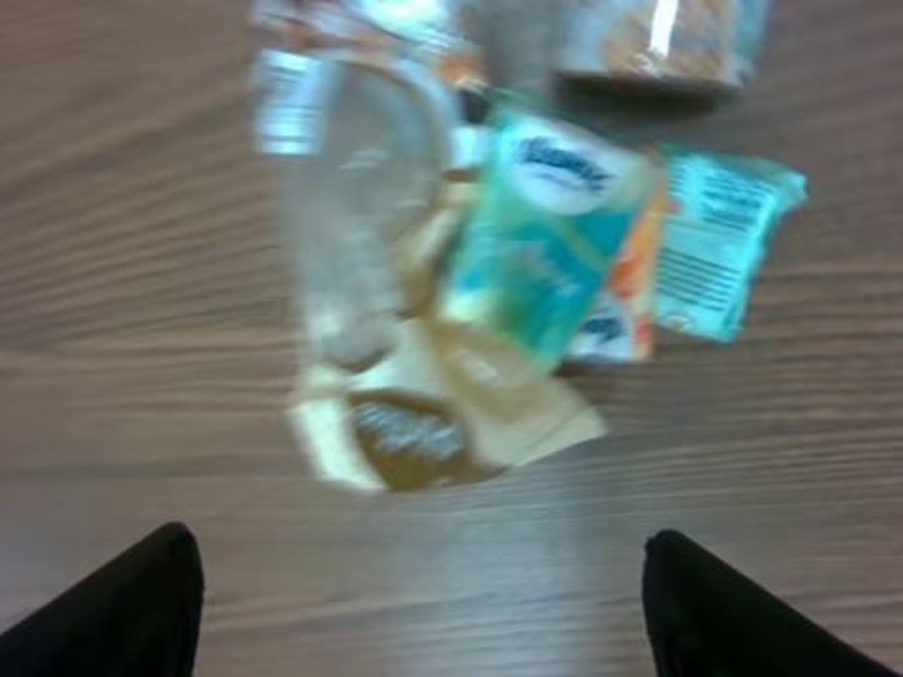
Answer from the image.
In the wrist camera view, aligning the jaws with the green packet at (732, 194) takes a move of 11 cm to the right and 3 cm up.
Ignoring sideways offset, the green packet at (732, 194) is ahead of the fingertips along the tool axis by 15 cm.
